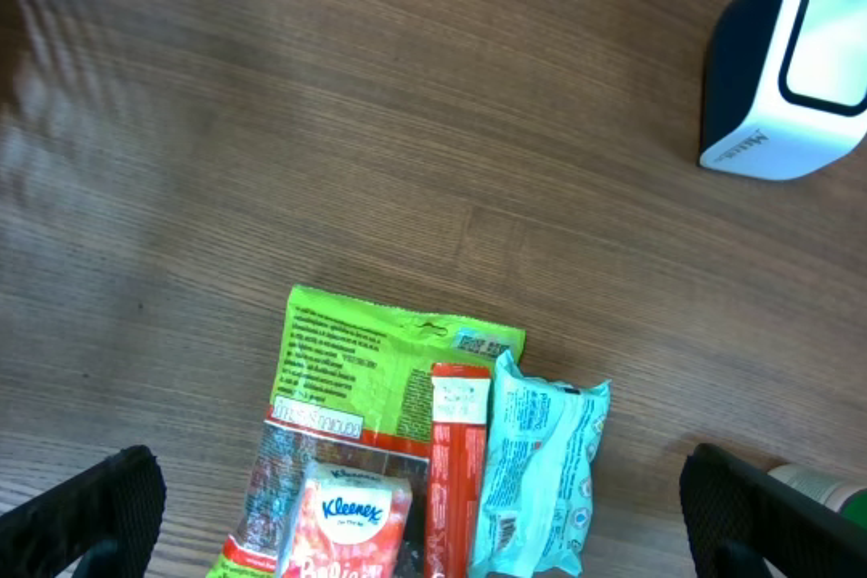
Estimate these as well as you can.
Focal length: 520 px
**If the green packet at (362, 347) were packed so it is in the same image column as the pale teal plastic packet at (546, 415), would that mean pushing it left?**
no

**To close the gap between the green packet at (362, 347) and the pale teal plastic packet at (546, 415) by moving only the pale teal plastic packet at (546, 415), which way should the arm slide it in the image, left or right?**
left

